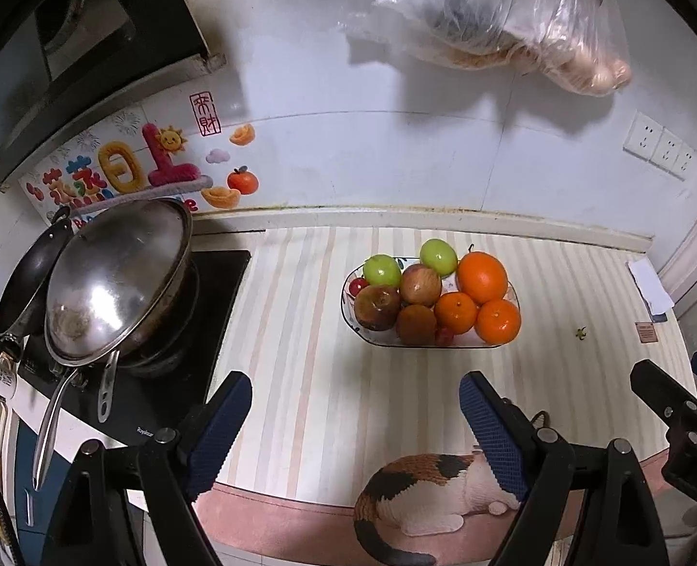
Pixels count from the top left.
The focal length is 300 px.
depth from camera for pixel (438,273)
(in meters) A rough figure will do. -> I'd estimate 0.42 m.
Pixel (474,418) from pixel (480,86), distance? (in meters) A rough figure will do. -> 0.42 m or so.
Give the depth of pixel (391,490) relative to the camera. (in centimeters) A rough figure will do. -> Pixel (391,490) sits about 29 cm away.
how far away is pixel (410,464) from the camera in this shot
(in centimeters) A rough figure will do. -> 31 cm, roughly.
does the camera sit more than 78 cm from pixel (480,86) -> Nope
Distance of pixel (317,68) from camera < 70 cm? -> Yep
